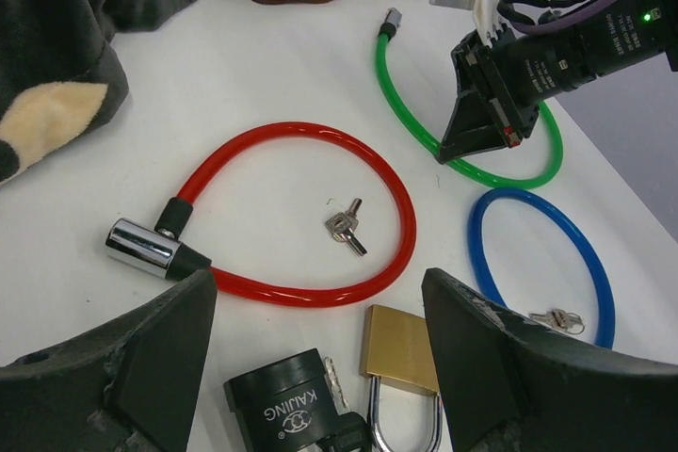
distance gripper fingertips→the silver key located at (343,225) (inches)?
7.2 inches.
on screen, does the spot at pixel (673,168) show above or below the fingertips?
Above.
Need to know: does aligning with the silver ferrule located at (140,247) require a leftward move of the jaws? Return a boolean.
True
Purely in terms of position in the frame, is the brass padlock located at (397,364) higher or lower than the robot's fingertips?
Lower.
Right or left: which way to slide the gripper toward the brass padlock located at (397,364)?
Right.
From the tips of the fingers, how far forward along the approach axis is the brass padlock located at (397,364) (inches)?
0.8 inches.
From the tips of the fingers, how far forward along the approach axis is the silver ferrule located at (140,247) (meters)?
0.063 meters.
